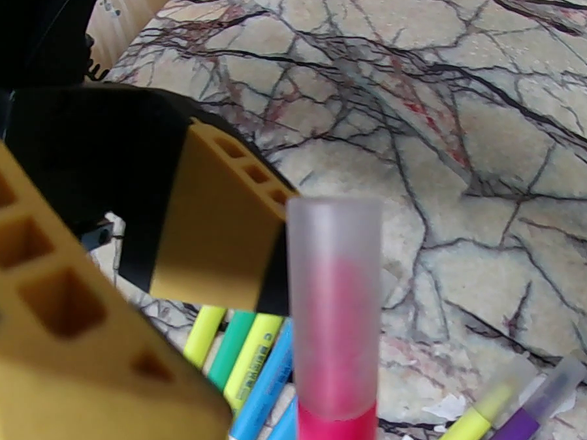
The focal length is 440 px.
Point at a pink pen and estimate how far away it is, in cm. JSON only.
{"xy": [334, 237], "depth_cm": 6.2}
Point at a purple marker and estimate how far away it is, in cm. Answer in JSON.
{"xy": [569, 372], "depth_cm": 19.6}
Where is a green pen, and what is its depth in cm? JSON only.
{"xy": [238, 328], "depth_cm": 26.2}
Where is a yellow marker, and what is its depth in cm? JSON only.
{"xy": [209, 319], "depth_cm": 27.2}
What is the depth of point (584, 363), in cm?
19.4
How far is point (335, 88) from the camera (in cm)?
30.9
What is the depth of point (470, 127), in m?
0.26
